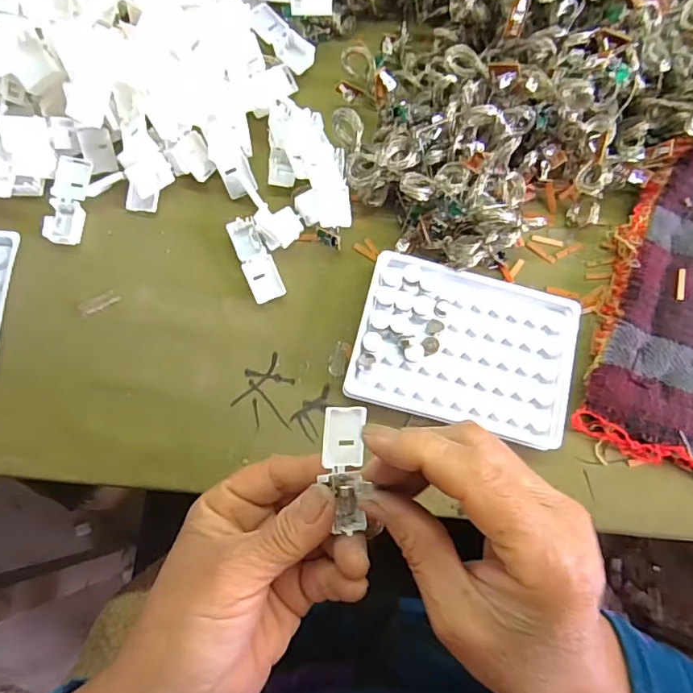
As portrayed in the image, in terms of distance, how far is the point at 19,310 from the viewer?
1.024ft

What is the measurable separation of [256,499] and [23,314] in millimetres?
187

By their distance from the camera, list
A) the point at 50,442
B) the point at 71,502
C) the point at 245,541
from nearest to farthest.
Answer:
the point at 245,541 < the point at 50,442 < the point at 71,502

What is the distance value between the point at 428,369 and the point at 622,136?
0.21 meters

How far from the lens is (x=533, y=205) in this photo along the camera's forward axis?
362mm

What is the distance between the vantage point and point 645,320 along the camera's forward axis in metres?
0.33

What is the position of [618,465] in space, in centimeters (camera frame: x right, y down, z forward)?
(16.6, 7.2, 31.9)

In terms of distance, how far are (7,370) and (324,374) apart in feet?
0.61

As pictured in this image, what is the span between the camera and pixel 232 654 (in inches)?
8.53

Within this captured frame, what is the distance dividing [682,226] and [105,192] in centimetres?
38.0

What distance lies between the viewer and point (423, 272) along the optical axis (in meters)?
0.33

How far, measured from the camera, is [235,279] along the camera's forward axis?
33.0cm

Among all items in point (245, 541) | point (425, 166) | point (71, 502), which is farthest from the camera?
point (71, 502)

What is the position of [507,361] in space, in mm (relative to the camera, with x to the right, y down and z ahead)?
(98, 9, 318)

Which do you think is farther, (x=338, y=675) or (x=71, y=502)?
(x=71, y=502)

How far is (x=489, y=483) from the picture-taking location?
0.565ft

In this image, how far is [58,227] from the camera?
32.6cm

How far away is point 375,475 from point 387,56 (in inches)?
11.91

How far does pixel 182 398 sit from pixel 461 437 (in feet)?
0.59

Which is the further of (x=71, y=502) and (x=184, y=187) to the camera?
(x=71, y=502)

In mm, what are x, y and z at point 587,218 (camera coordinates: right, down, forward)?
(163, -86, 351)

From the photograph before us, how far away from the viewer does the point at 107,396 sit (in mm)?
300

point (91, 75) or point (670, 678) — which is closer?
point (670, 678)
